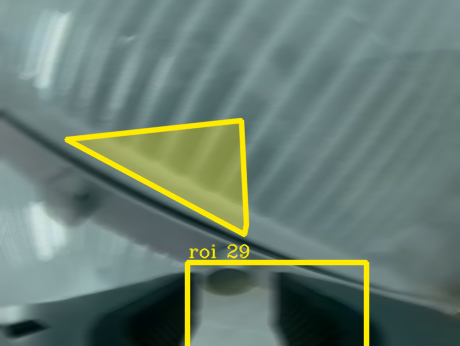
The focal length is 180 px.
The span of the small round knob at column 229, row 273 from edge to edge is 2.7 cm.
